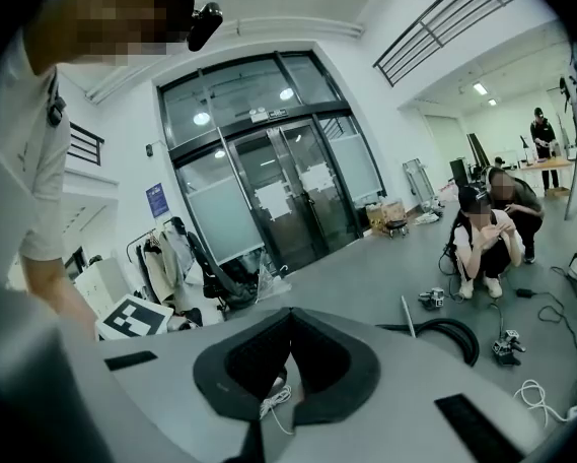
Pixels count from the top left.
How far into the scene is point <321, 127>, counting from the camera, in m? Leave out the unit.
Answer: 2.452
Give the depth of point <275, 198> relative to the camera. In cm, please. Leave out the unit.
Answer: 243.7
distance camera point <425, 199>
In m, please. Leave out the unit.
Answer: 2.536
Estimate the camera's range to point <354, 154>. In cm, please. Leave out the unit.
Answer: 268.8
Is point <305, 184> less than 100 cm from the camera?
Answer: no
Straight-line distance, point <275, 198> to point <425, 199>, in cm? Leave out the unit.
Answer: 307.1
